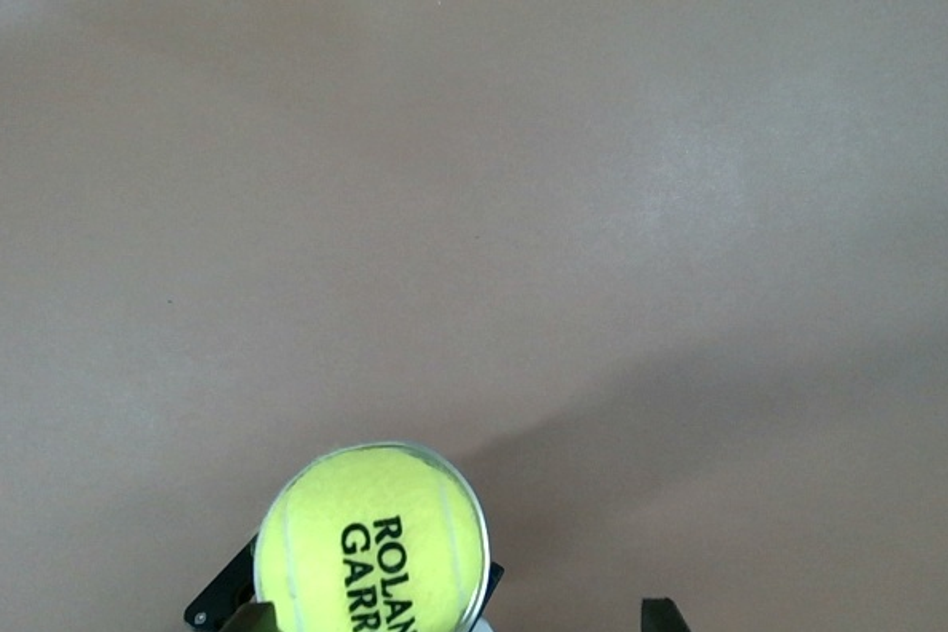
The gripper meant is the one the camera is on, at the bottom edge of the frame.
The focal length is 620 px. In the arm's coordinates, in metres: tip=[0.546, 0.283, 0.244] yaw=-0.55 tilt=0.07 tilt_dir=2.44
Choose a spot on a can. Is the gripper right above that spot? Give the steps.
Can: pixel (462, 497)
Where the gripper would land: (475, 556)
Error right in the image ≈ -0.005 m
Error up in the image ≈ 0.018 m
Image right, in the arm's axes = (cos(yaw), sin(yaw)) = (cos(-0.55), sin(-0.55)) = (0.853, -0.523)
Image up, in the arm's axes = (-sin(yaw), cos(yaw)) = (0.523, 0.853)
Move = error right * image right + error up * image up = -0.005 * (0.853, -0.523) + 0.018 * (0.523, 0.853) = (0.005, 0.018) m
Target = tip + move = (0.546, 0.283) + (0.005, 0.018) = (0.551, 0.301) m
Distance to move = sqrt(0.005^2 + 0.018^2) = 0.019 m
Lined up (within 0.02 m)? 0.019 < 0.02, so yes
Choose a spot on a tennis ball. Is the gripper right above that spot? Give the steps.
Tennis ball: pixel (372, 562)
Where the gripper would land: (475, 556)
Error right in the image ≈ -0.032 m
Error up in the image ≈ 0.002 m
Image right, in the arm's axes = (cos(yaw), sin(yaw)) = (cos(-0.55), sin(-0.55)) = (0.853, -0.523)
Image up, in the arm's axes = (-sin(yaw), cos(yaw)) = (0.523, 0.853)
Move = error right * image right + error up * image up = -0.032 * (0.853, -0.523) + 0.002 * (0.523, 0.853) = (-0.026, 0.018) m
Target = tip + move = (0.546, 0.283) + (-0.026, 0.018) = (0.520, 0.301) m
Distance to move = sqrt((-0.026)^2 + 0.018^2) = 0.032 m
Lined up (within 0.02 m)? 0.032 >= 0.02, so no
